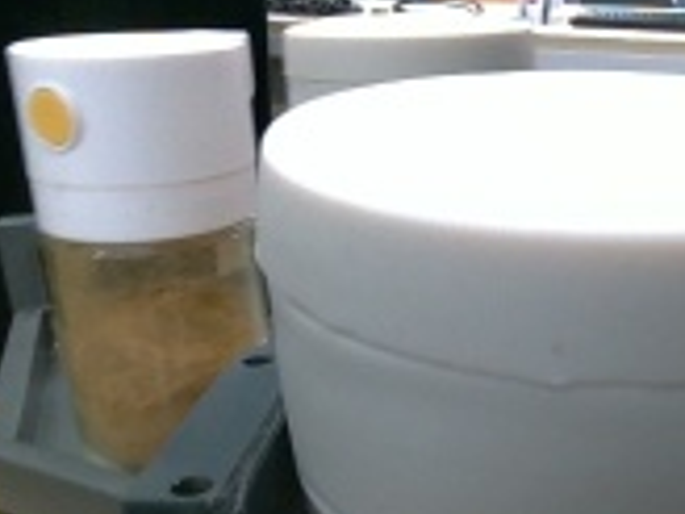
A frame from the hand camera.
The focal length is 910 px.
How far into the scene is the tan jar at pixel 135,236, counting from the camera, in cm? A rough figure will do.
25cm
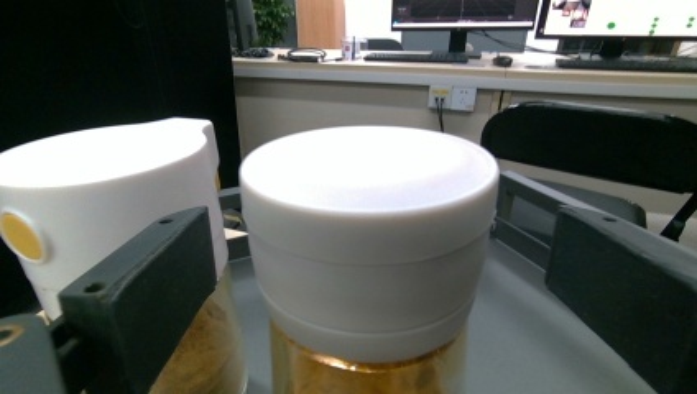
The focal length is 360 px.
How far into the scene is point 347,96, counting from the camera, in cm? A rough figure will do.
153cm
